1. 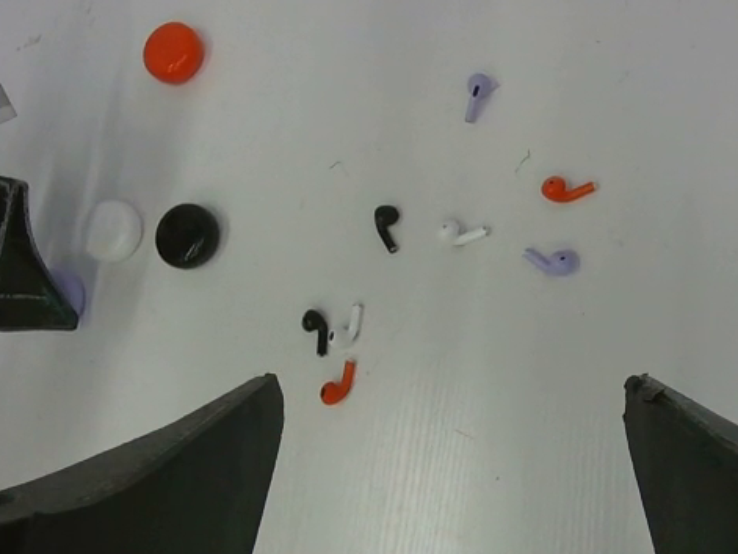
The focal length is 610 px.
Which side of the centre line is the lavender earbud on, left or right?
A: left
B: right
B: right
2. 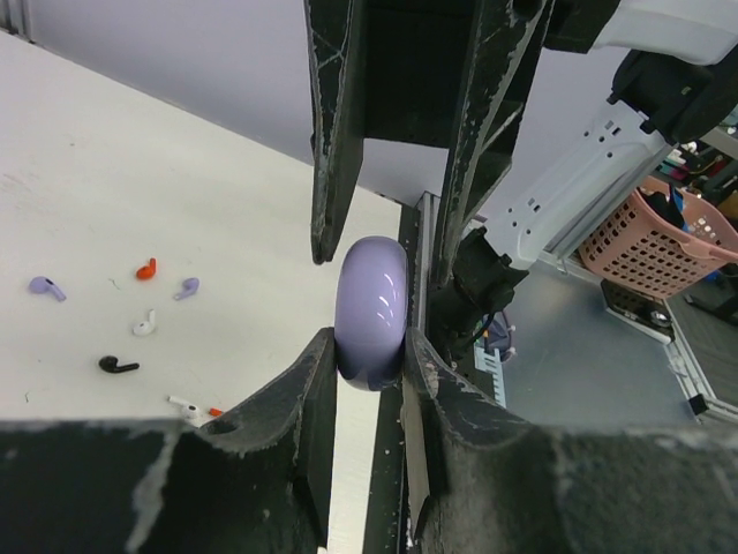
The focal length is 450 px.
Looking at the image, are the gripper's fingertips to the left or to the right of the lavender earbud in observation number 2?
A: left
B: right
B: right
